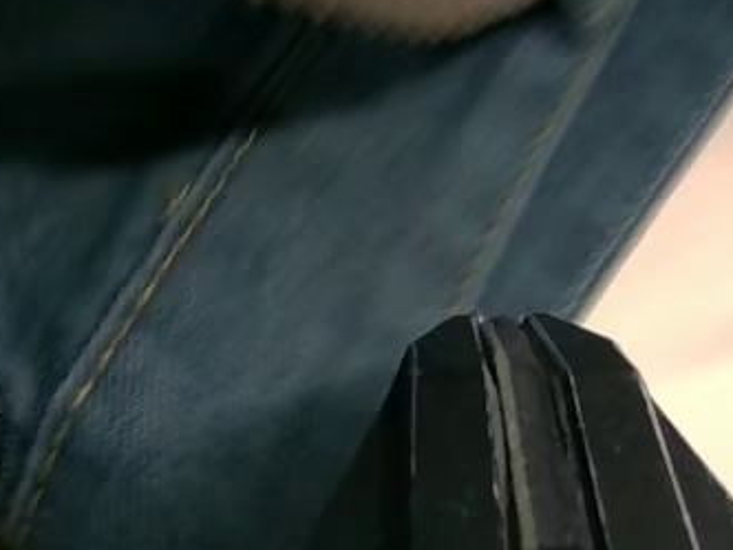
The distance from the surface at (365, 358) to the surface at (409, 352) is 2.8 centimeters.
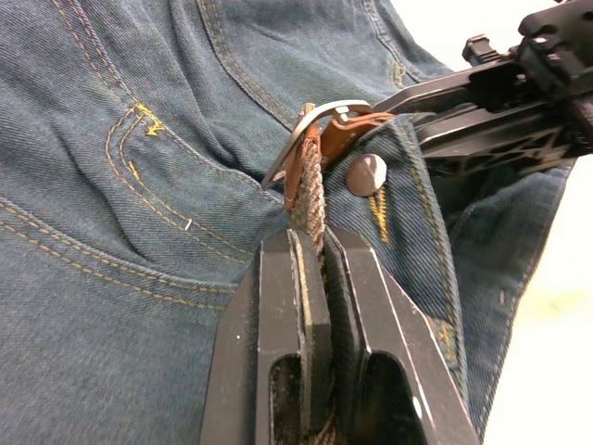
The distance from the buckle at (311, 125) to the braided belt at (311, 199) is 2.6 centimeters.
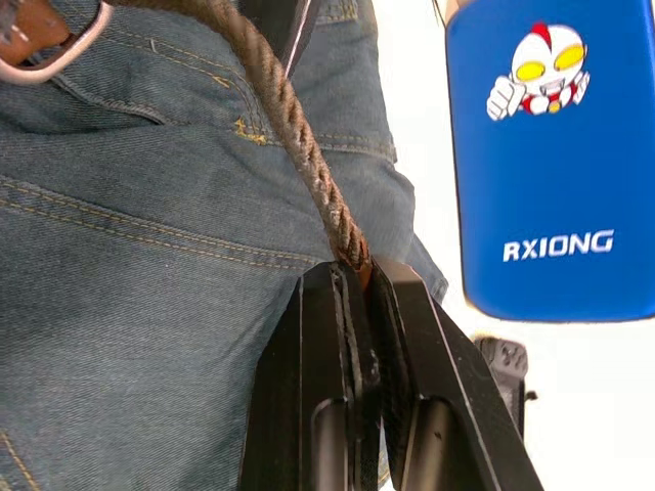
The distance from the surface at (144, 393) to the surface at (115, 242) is 6.8 centimeters.
